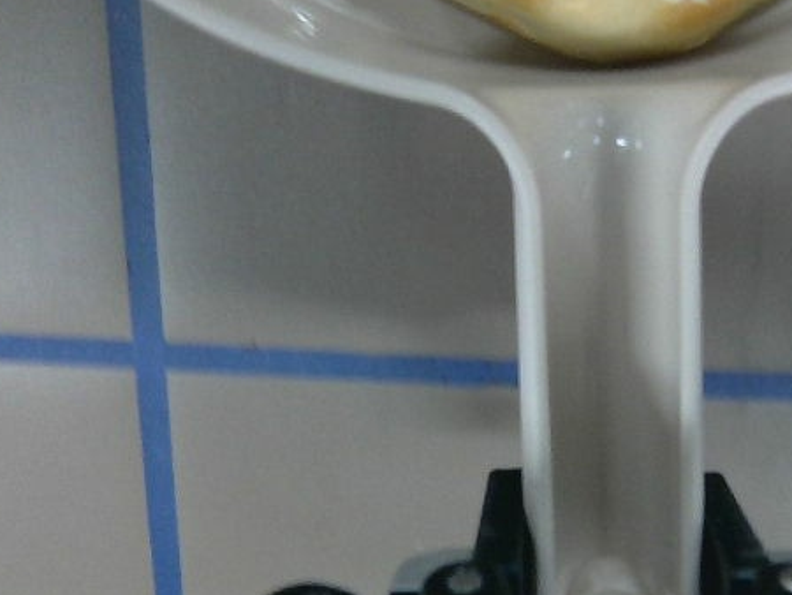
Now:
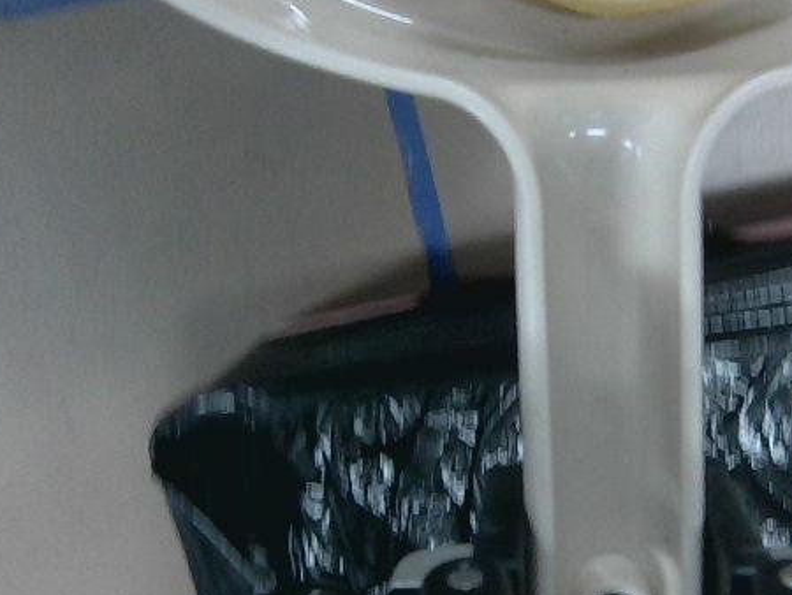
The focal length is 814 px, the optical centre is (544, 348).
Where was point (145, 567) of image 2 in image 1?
out of view
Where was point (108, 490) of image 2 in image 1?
out of view
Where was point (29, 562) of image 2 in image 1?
out of view
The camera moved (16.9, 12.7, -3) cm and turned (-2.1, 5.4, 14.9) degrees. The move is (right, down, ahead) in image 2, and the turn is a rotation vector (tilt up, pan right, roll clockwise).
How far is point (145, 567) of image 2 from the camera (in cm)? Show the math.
Same point in image 1: out of view, so can't triangulate
Depth ≈ 33.2 cm
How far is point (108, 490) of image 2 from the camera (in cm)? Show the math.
Same point in image 1: out of view, so can't triangulate
Depth ≈ 32.1 cm
